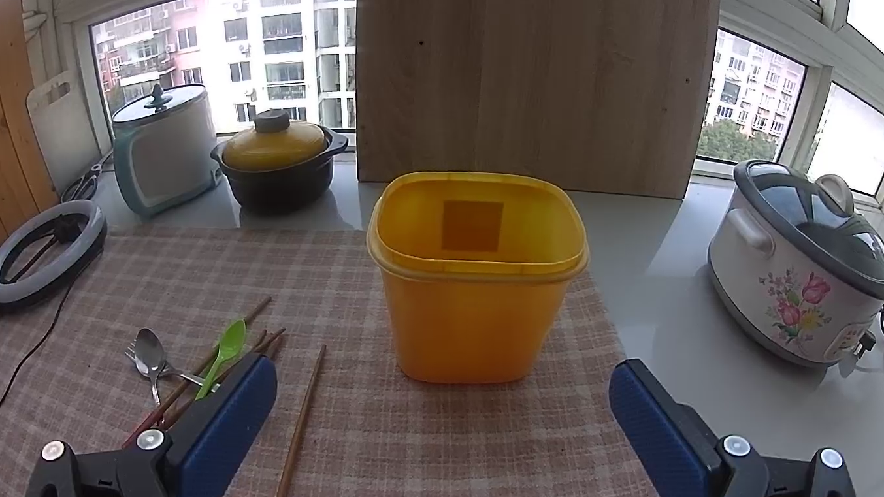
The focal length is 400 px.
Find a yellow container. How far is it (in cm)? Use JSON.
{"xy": [475, 280], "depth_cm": 23.1}
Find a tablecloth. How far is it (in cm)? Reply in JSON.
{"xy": [437, 471], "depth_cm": 26.0}
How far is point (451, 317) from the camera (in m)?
0.26
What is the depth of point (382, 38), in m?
0.49
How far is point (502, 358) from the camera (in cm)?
29.5
